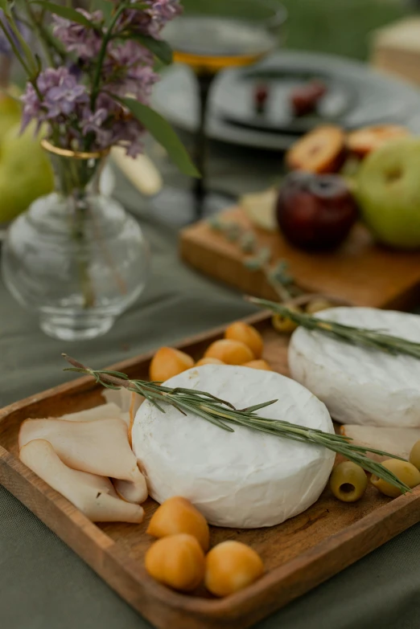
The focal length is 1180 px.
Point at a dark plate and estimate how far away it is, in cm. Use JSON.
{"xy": [281, 100], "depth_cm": 117.6}
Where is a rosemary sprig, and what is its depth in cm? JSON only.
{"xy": [238, 416], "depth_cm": 63.3}
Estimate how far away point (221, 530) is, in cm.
62.4
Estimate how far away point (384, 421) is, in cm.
69.4
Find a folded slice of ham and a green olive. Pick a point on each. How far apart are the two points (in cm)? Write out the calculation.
Folded slice of ham: at (79, 486), depth ≈ 61.4 cm
Green olive: at (348, 482), depth ≈ 64.2 cm
Gap across the image ≈ 14.4 cm
Depth gap = 64.2 − 61.4 = 2.8 cm
Distance = √(gap across the image² + depth gap²) = √(14.4² + 2.8²) = 14.7 cm
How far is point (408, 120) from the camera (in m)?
1.166
